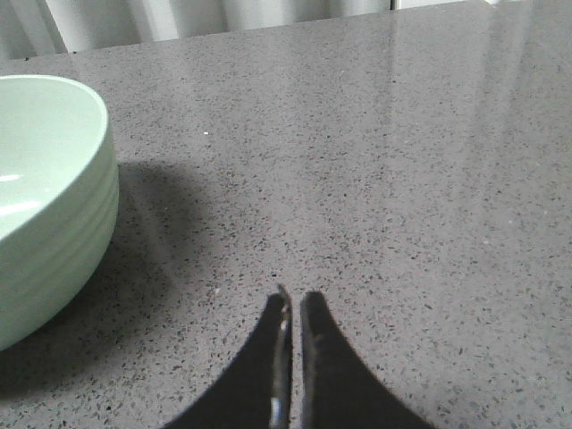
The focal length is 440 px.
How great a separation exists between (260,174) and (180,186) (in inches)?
2.51

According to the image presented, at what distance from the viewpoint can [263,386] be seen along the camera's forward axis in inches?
2.88

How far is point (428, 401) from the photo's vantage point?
20.3cm

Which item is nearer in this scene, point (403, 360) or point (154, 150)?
point (403, 360)

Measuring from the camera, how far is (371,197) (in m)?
0.312

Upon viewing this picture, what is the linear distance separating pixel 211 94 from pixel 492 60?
0.950ft

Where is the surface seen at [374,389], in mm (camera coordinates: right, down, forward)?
(14, 30, 72)

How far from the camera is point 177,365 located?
0.228 m

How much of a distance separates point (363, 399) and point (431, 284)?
7.70 inches

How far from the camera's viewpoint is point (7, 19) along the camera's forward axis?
0.552 meters

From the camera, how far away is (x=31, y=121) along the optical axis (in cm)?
29.7

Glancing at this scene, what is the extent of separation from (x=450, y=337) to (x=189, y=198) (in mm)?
204

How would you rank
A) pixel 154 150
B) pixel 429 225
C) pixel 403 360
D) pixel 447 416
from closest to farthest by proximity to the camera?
1. pixel 447 416
2. pixel 403 360
3. pixel 429 225
4. pixel 154 150

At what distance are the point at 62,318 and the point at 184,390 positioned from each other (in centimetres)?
9.4

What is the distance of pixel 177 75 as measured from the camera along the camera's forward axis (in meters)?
0.500

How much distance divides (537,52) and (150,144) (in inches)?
15.62

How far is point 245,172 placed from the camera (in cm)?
35.0

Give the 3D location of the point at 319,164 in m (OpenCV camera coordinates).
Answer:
(0.024, -0.032, 0.347)

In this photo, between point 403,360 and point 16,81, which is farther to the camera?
point 16,81

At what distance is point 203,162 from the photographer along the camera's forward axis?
36.6cm

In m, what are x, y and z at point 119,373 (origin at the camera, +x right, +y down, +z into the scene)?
(-0.088, 0.087, 0.228)

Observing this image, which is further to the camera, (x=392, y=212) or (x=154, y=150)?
(x=154, y=150)

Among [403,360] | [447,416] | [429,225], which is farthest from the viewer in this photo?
[429,225]
